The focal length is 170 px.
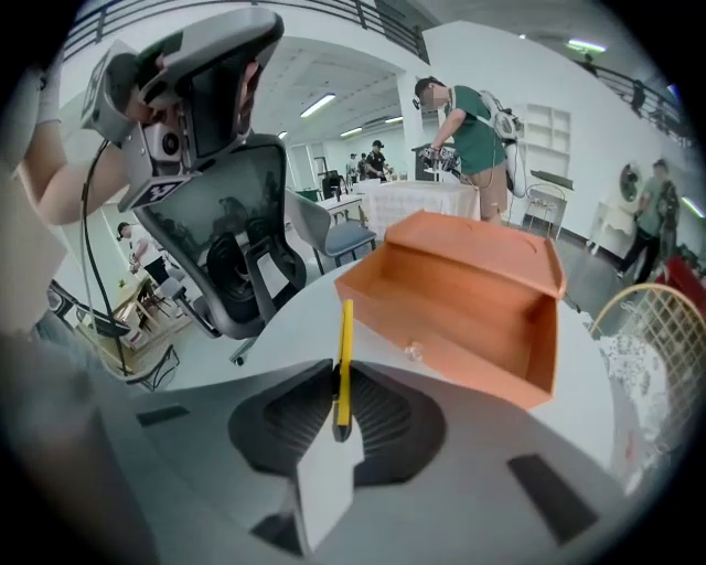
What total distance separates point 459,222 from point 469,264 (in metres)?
0.11

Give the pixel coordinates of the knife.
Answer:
(344, 359)

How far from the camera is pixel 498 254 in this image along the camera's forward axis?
0.538 ft

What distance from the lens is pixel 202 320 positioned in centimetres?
57.6

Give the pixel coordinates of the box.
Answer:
[473,292]

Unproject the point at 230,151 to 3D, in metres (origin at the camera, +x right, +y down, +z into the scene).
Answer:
(-0.302, -0.351, 0.313)

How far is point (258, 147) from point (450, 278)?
58.2cm

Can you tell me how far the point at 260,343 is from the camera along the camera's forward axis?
0.21 metres

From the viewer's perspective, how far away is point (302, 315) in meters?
0.25

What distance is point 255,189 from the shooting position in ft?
1.50

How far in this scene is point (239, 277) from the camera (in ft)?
1.68

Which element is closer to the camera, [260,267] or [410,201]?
[260,267]

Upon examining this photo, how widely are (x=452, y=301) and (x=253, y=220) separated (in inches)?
23.61

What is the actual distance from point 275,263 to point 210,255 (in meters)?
0.22

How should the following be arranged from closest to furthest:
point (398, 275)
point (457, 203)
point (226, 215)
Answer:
1. point (398, 275)
2. point (226, 215)
3. point (457, 203)

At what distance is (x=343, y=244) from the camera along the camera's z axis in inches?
36.45

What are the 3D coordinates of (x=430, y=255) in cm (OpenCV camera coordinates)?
(11.3, -3.9, 20.3)

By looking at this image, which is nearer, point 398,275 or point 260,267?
point 398,275

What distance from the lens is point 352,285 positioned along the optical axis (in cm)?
22.4
